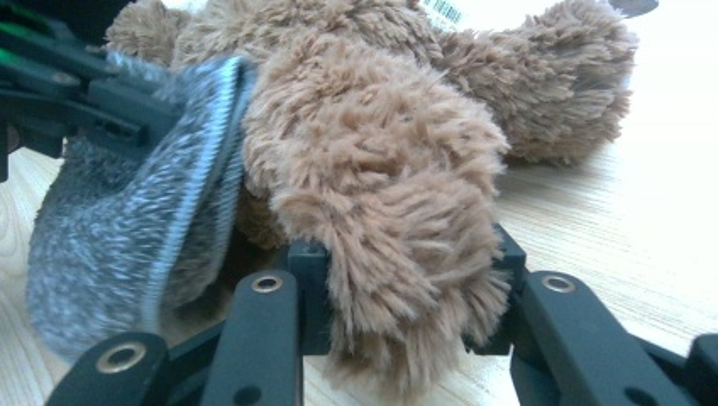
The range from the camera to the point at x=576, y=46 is 154 mm.
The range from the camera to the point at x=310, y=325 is 81 mm.
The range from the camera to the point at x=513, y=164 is 195 mm.
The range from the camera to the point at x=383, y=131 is 84 mm.
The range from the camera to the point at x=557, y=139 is 171 mm.
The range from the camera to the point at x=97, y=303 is 138 mm.
